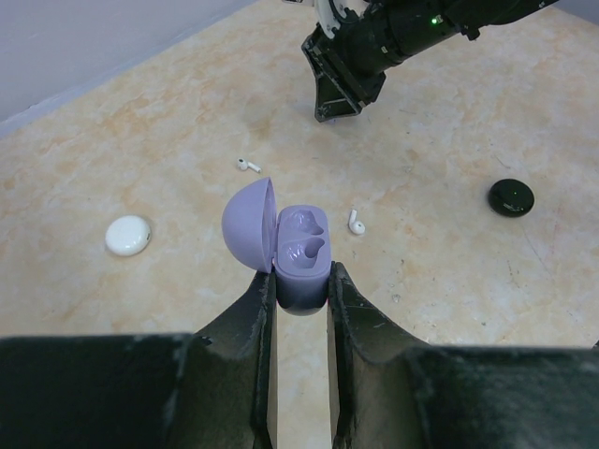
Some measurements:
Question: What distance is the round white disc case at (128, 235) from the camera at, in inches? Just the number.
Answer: 16

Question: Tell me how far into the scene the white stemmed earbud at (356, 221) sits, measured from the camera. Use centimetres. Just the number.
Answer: 43

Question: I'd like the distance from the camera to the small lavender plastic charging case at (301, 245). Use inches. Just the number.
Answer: 5

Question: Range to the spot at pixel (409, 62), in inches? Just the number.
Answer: 22

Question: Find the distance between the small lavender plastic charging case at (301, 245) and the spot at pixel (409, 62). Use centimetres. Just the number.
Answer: 53

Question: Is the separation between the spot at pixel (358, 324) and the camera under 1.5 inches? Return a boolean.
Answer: false

